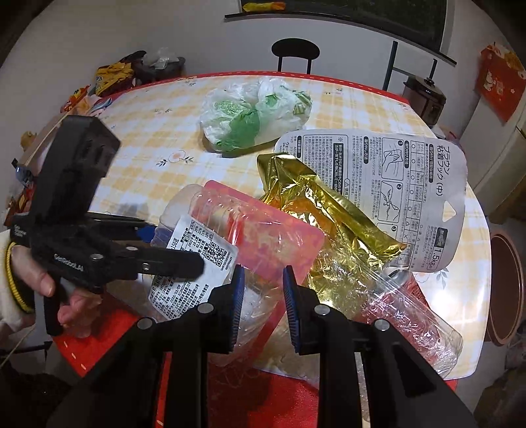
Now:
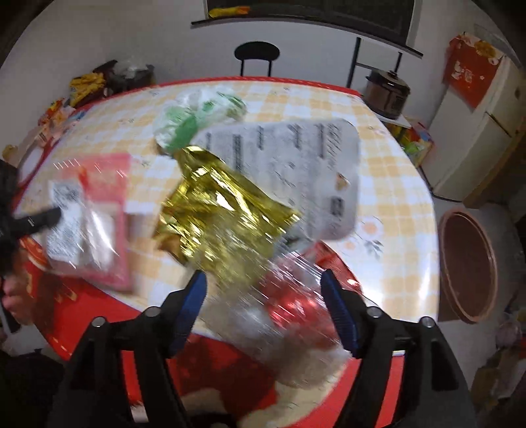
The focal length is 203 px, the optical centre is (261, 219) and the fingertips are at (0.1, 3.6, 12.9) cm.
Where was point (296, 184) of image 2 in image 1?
[400, 208]
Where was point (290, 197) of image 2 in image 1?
[393, 222]
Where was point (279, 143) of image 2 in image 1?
[385, 158]
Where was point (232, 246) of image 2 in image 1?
[339, 277]
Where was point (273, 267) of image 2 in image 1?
[379, 301]
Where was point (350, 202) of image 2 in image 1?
[454, 234]
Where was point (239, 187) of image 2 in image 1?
[337, 208]
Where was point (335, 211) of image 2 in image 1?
[438, 242]
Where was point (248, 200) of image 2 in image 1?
[344, 224]
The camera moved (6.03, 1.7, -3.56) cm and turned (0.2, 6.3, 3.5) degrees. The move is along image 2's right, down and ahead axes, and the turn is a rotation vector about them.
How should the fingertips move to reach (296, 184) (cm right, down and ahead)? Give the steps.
Match in image 1: (400, 208)
Lens distortion: too large to triangulate
Estimated depth ≈ 17.3 cm
Right of the camera = (x - centre x) · depth / focal length = (296 - 261) · 17.3 / 203 = 3.0 cm
Down from the camera = (y - centre y) · depth / focal length = (184 - 219) · 17.3 / 203 = -3.0 cm
Offset = (right, down, depth) - fingertips = (3.0, -3.0, 17.3) - (0.1, 3.6, 12.9) = (2.9, -6.6, 4.4) cm
Would the fingertips close on that exact spot? no
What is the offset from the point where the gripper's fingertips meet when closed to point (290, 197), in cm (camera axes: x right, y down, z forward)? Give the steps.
Match in image 1: (393, 222)
Lens distortion: too large to triangulate
Estimated depth ≈ 17.7 cm
Right of the camera = (x - centre x) · depth / focal length = (290 - 261) · 17.7 / 203 = 2.5 cm
Down from the camera = (y - centre y) · depth / focal length = (197 - 219) · 17.7 / 203 = -1.9 cm
Offset = (right, down, depth) - fingertips = (2.5, -1.9, 17.7) - (0.1, 3.6, 12.9) = (2.4, -5.5, 4.8) cm
Would the fingertips close on that exact spot? no
